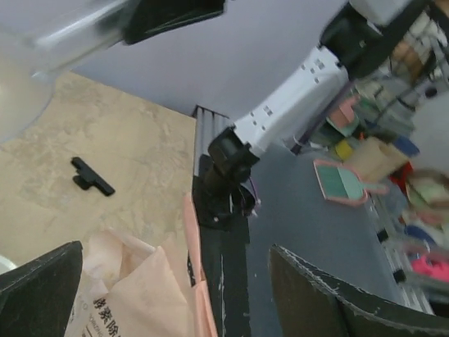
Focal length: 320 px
**Could you tell me how far to the left or right the bag @ (x=142, y=335) is from the fingers?**
The TCP must translate sideways to align with the bag @ (x=142, y=335), by 28 mm to the left.

**What is the distance between the camera and the bag @ (x=142, y=335)?**
In camera coordinates, the bag @ (x=142, y=335) has a depth of 231 mm.

